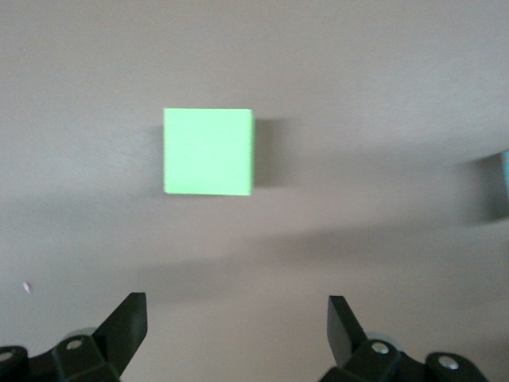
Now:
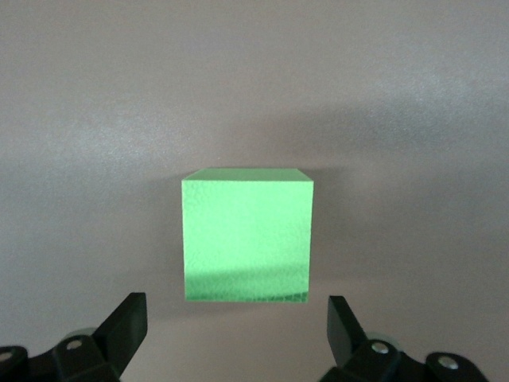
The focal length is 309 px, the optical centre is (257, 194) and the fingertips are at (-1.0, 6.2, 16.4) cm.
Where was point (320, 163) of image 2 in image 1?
[269, 115]
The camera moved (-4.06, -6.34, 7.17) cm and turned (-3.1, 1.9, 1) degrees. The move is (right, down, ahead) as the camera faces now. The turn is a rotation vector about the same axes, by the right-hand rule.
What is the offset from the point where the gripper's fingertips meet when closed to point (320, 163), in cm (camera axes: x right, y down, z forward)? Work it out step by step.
Match in image 1: (269, 115)
Lens distortion: small
Corrected for the turn = (269, 115) rotated by (3.1, -1.9, -1) degrees = (257, 97)
Disparity in y = 97 − 163 = -66 px
Pixels from centre = 97 − 194 = -97 px
Depth = (focal length × move down − pixels from centre × move ahead) ÷ disparity = (309 × (-6.34) − (-97) × 7.17) ÷ (-66) = (-1959.06 − (-695.49)) ÷ (-66) = -1263.57 ÷ (-66) = 19.1 cm
Right of the camera = (x − centre x) × depth ÷ focal length = (320 − 257) × 19.1 ÷ 309 = 3.9 cm
Down from the camera = (y − centre y) × depth ÷ focal length = (163 − 194) × 19.1 ÷ 309 = -1.9 cm
Offset = (right, down, depth) − fingertips = (3.9, -1.9, 19.1) − (-1.0, 6.2, 16.4) = (4.9, -8.1, 2.7) cm
Is that point where the fingertips would close? no
